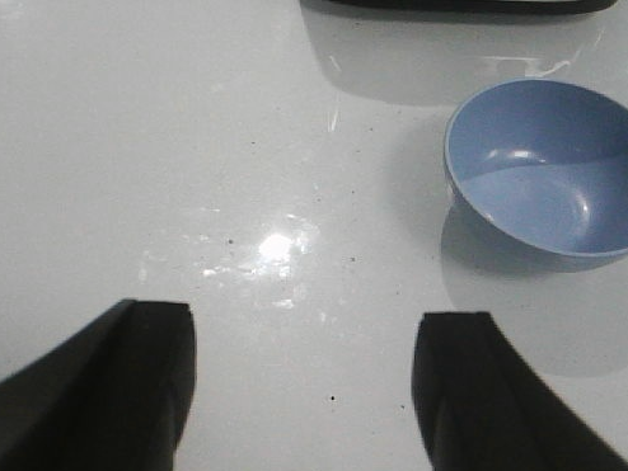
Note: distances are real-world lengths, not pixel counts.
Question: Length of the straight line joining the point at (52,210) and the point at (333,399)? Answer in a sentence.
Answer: I'd say 8.5 inches.

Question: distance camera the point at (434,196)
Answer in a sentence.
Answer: I'd say 16.5 inches.

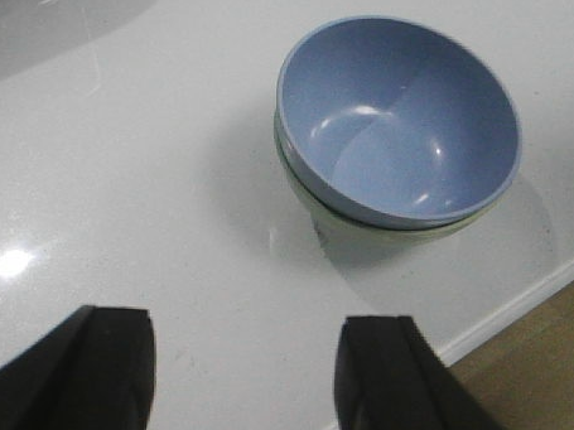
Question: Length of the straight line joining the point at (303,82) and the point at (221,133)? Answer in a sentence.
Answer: I'd say 2.9 inches.

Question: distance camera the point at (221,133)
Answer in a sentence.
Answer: I'd say 16.0 inches.

